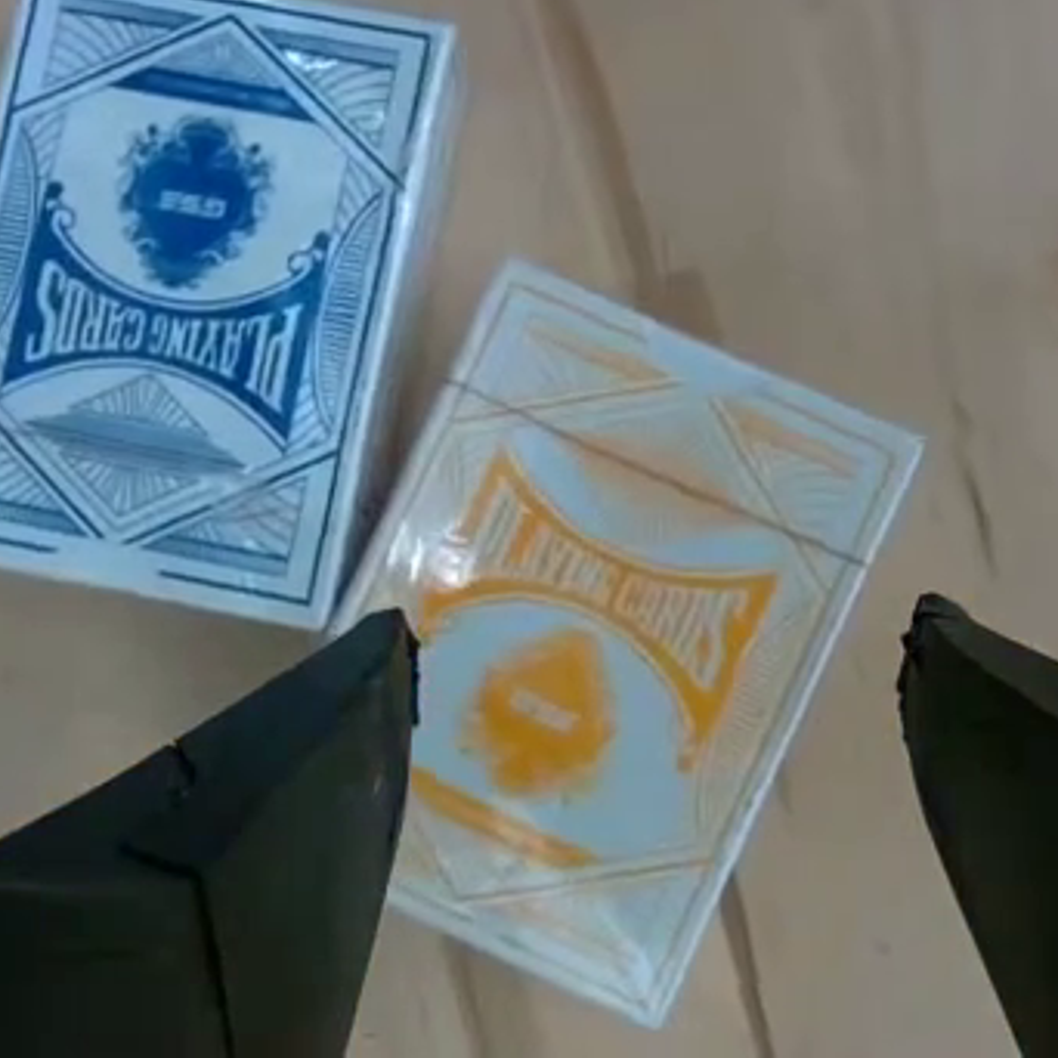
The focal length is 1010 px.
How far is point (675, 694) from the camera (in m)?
0.14
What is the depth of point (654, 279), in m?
0.16
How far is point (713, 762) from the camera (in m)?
0.14
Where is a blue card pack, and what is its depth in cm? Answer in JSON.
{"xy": [177, 279], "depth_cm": 14.6}
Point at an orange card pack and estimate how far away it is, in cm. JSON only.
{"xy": [598, 626], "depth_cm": 14.2}
